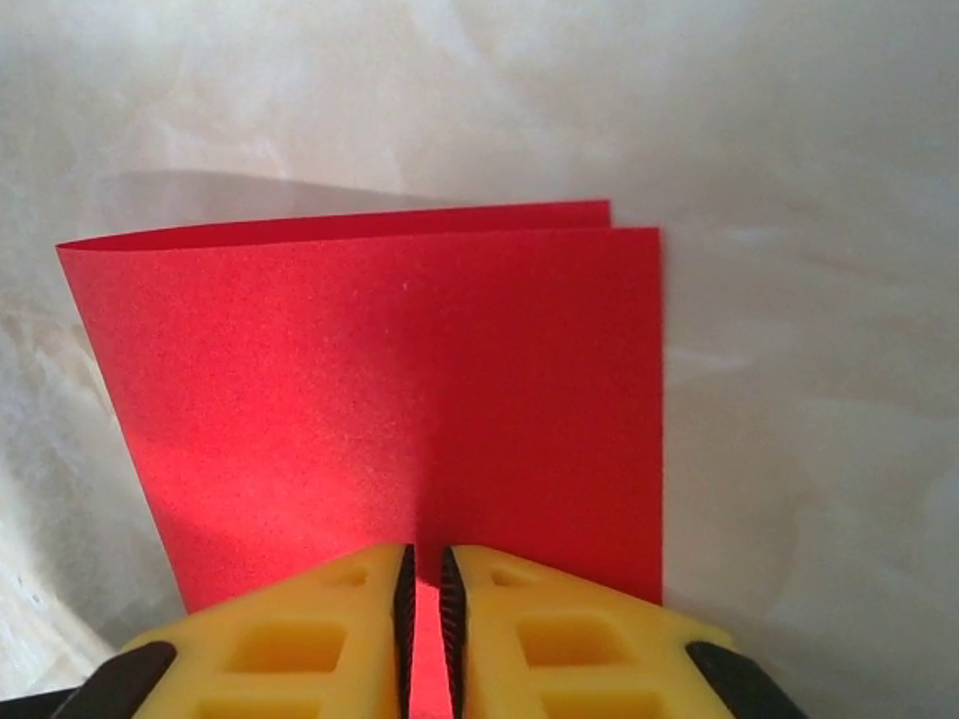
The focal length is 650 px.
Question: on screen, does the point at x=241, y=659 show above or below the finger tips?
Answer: below

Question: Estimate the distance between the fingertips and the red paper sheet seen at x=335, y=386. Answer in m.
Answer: 0.031

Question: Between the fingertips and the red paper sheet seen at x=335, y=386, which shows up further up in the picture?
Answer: the red paper sheet seen at x=335, y=386

